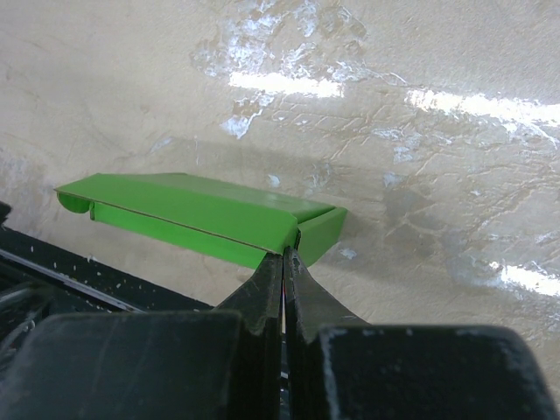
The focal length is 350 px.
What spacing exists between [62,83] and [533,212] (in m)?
0.372

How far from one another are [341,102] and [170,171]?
0.143m

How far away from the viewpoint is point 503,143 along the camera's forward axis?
0.183m

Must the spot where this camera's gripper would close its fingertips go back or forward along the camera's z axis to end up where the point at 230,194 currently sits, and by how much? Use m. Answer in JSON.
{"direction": "forward", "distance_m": 0.029}

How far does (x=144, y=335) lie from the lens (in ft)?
0.107

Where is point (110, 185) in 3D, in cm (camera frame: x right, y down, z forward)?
(-9.1, -1.6, 17.6)

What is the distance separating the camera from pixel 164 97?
263 mm

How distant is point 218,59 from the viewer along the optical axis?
241 millimetres

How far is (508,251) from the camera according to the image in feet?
0.620

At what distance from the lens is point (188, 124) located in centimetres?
25.8

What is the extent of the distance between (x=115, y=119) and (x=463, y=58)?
0.260 meters

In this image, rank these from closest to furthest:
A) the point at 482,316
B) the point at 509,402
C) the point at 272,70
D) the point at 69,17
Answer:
the point at 509,402
the point at 482,316
the point at 272,70
the point at 69,17

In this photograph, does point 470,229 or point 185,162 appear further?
point 185,162

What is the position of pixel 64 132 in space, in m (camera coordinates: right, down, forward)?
(-0.204, -0.076, 0.312)

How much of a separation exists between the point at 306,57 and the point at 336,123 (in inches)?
1.83

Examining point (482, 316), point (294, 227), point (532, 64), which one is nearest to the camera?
point (294, 227)

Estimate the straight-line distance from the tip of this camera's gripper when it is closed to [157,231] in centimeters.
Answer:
7.2

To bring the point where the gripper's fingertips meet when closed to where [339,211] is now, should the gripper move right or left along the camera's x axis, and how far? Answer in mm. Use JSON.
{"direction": "right", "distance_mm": 34}

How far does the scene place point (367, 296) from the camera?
0.736 ft

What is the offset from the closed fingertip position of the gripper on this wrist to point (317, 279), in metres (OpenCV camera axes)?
(0.022, 0.026, 0.086)

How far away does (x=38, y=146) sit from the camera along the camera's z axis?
1.077 ft

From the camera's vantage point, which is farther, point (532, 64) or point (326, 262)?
point (326, 262)

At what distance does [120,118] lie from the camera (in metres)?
0.283

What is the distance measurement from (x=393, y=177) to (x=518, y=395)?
0.188 meters

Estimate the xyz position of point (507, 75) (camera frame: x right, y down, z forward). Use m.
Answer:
(0.116, -0.073, 0.178)

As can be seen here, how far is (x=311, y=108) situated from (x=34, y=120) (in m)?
0.278

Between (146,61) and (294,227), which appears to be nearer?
(294,227)
